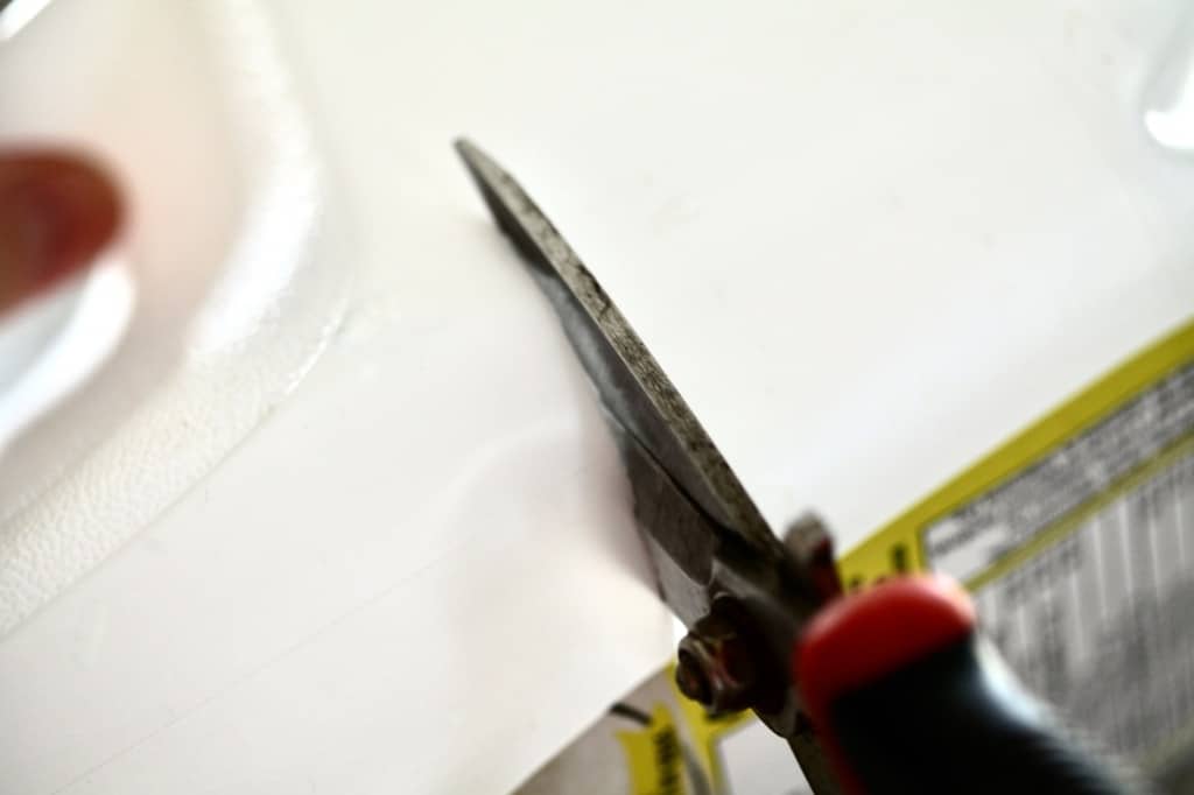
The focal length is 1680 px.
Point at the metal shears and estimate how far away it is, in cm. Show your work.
Position in the image: (791, 593)
Endpoints: (456, 145), (982, 789)
Span in pixels = sqrt((982 - 456)^2 + (789 - 145)^2) = 832 px
Real span ≈ 12.5 cm
Distance from the camera = focal length * real span / span in pixels = 1680 * 12.5 / 832 = 25.2 cm
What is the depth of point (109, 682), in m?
0.281
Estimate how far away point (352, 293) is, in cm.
30.8
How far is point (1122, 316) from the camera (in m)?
0.339
